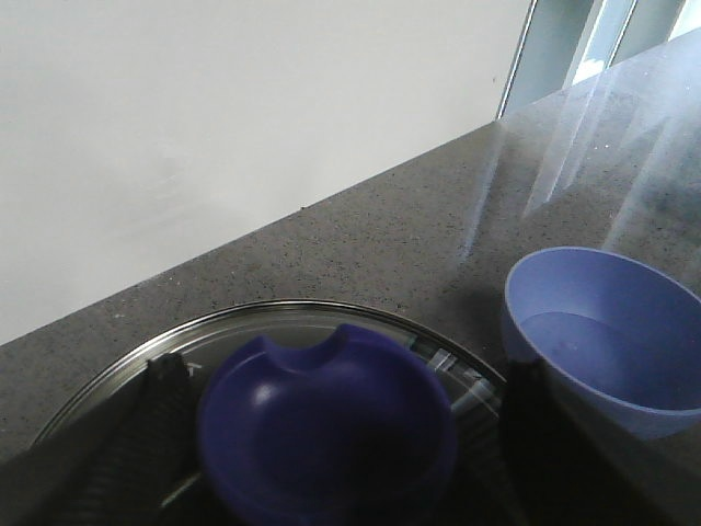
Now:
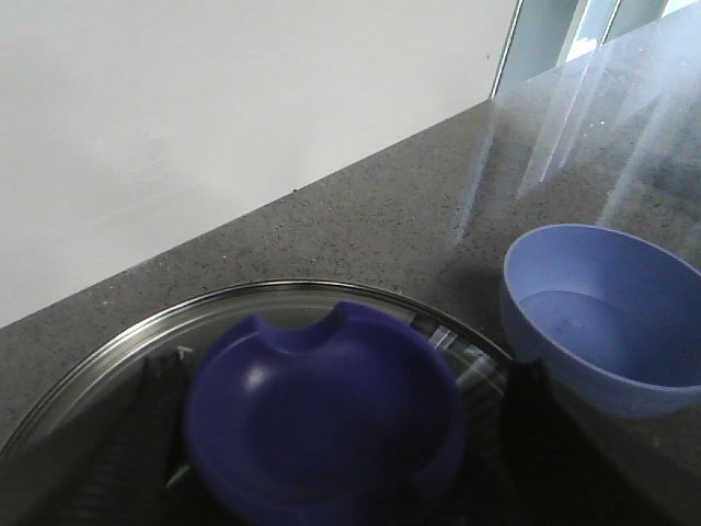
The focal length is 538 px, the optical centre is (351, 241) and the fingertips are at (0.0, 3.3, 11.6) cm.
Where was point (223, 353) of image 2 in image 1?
[233, 371]
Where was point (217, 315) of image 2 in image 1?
[227, 332]
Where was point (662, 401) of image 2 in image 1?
[659, 425]
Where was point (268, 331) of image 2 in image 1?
[275, 351]
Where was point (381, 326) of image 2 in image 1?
[381, 347]
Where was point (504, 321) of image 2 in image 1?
[504, 341]
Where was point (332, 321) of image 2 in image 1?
[334, 342]
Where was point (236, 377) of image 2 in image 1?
[244, 393]
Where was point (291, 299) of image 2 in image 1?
[297, 319]
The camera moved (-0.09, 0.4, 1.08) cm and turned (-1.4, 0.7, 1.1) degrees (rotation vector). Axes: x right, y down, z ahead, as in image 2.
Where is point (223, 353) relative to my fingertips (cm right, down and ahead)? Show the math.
Same point in image 1: (233, 371)
Lens distortion: small
With the camera's turn undone = (233, 371) rotated by (1.4, -0.7, -1.1) degrees = (229, 360)
Shift in y = 360 − 353 = 7 px, too small to triangulate
Depth ≈ 12.5 cm
Right of the camera = (x − centre x) × depth / focal length = (223 − 351) × 12.5 / 538 = -3.0 cm
Down from the camera = (y − centre y) × depth / focal length = (353 − 241) × 12.5 / 538 = 2.6 cm
Offset = (right, down, depth) − fingertips = (-3.0, 2.6, 12.5) − (0.0, 3.3, 11.6) = (-3.0, -0.7, 0.9) cm
Between the fingers? maybe
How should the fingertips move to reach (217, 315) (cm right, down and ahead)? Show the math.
Same point in image 1: (227, 332)
Lens distortion: small
With the camera's turn undone = (227, 332) rotated by (1.4, -0.7, -1.1) degrees = (222, 321)
Shift in y = 321 − 315 = 6 px, too small to triangulate
Depth ≈ 19.2 cm
Right of the camera = (x − centre x) × depth / focal length = (217 − 351) × 19.2 / 538 = -4.8 cm
Down from the camera = (y − centre y) × depth / focal length = (315 − 241) × 19.2 / 538 = 2.6 cm
Offset = (right, down, depth) − fingertips = (-4.8, 2.6, 19.2) − (0.0, 3.3, 11.6) = (-4.8, -0.7, 7.6) cm
Between the fingers? no
